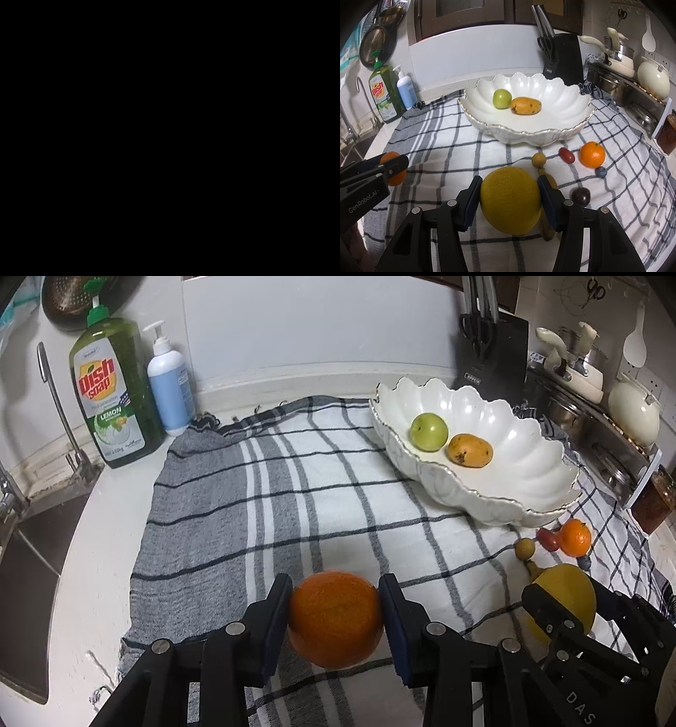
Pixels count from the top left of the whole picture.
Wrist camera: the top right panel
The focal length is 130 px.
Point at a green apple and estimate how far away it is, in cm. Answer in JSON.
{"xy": [502, 99], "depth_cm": 28.5}
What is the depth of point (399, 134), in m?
0.267
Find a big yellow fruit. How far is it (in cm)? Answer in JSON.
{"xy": [510, 201], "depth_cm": 8.3}
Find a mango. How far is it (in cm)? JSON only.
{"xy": [525, 105], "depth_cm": 26.8}
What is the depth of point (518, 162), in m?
0.200
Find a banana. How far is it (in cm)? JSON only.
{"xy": [547, 228], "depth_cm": 11.2}
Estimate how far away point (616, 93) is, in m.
0.347
